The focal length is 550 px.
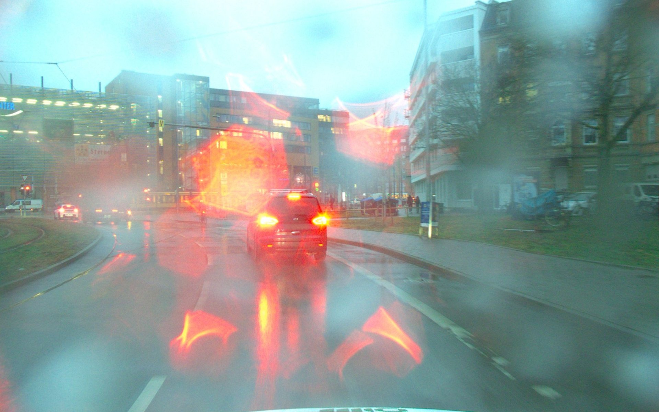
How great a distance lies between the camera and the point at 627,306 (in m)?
7.57

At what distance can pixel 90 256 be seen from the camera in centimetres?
1512

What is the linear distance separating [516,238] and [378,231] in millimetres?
7688

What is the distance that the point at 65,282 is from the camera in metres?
10.9

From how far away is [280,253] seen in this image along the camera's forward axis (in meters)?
13.2

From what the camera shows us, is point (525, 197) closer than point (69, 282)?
No

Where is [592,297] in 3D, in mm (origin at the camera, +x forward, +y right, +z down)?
(8308, 3869, 1357)

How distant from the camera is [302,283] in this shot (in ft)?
43.3

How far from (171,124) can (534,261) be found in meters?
23.4

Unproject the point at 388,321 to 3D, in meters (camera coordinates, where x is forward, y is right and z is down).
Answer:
(7.35, 0.71, 1.50)

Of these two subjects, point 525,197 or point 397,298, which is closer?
point 397,298

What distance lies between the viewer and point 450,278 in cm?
1177

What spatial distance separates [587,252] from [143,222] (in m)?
60.9

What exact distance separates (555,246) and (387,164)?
13.8 metres

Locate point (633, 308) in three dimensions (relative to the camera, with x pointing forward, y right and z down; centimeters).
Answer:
(746, 401, 135)

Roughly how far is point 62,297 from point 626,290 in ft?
29.6

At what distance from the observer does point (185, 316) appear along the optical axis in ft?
24.7

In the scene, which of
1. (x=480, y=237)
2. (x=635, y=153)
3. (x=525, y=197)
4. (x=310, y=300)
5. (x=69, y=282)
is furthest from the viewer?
(x=635, y=153)

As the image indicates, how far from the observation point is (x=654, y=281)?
9121 millimetres

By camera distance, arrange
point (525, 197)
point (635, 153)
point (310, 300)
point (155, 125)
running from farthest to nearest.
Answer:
point (635, 153)
point (155, 125)
point (525, 197)
point (310, 300)

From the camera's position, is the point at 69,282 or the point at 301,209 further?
the point at 301,209

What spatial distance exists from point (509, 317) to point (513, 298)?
170 centimetres

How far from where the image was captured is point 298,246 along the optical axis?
1324 cm
